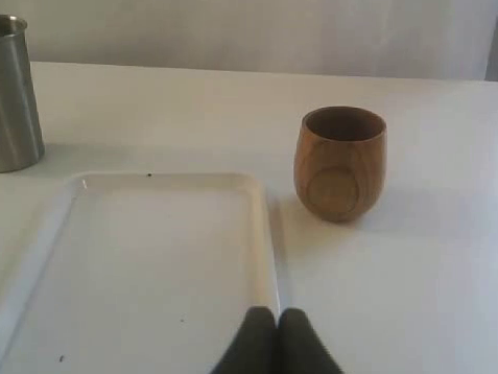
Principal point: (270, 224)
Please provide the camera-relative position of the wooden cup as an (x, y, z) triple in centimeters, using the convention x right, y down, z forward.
(5.6, -5.1, 41.0)
